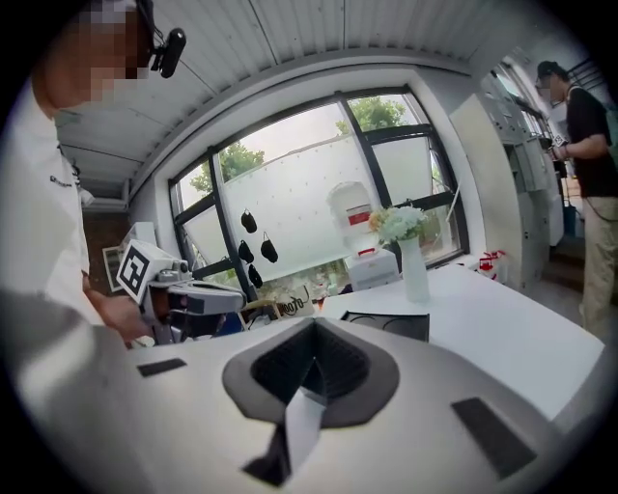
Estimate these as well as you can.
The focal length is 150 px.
### How far away from the viewer does the surface at column 343, row 230 sit, in feet?
Approximately 3.0 ft.

### I want to know how far the surface at column 217, row 249 is from the camera. Use feet.
Depth: 5.6 ft.

### How much distance separates the camera from the surface at column 391, row 156, in feet?
About 4.4 ft from the camera.

### What's the camera's distance to the surface at column 363, row 156, in feet?
Depth: 4.3 ft.

### Seen from the camera, which is farther off, the surface at column 298, row 121 or the surface at column 218, row 279?
That would be the surface at column 218, row 279.

### Camera distance of the surface at column 202, row 254, in feet?
Somewhere near 5.8 ft.

